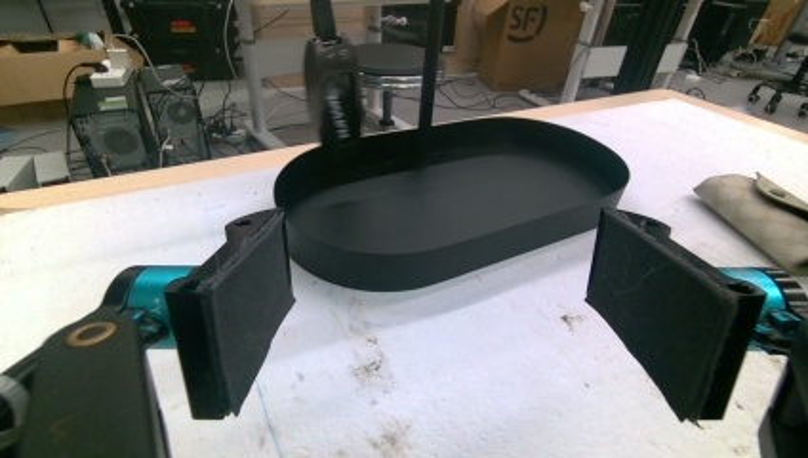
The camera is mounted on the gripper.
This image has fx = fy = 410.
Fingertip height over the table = 10.8 centimeters
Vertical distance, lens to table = 17.6 centimeters
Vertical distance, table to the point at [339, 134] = 4.5 centimeters
